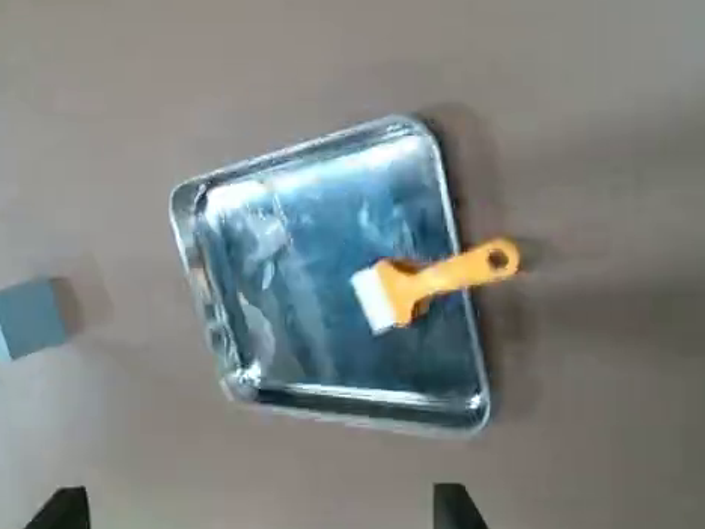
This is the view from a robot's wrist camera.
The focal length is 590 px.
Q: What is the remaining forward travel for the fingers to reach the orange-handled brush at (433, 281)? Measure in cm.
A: roughly 20.2 cm
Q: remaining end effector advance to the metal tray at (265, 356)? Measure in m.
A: roughly 0.357 m
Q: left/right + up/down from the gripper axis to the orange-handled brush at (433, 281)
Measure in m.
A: right 0.089 m / up 0.033 m
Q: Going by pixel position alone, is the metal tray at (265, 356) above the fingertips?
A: yes
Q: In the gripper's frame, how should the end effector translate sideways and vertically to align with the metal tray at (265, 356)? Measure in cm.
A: left 2.2 cm / down 5.2 cm
